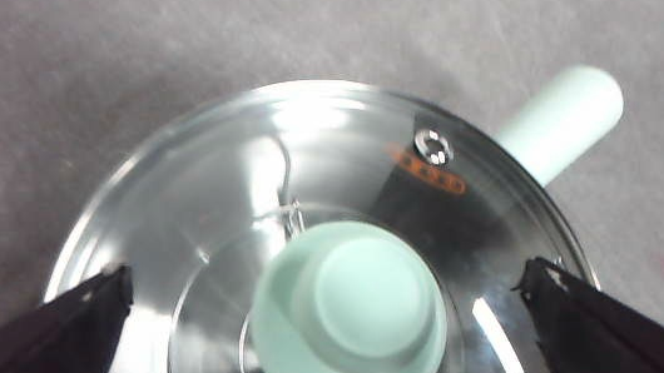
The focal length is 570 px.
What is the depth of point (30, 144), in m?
0.319
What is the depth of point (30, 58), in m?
0.342
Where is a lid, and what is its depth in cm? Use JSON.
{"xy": [207, 203], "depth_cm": 18.8}
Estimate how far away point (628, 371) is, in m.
0.085
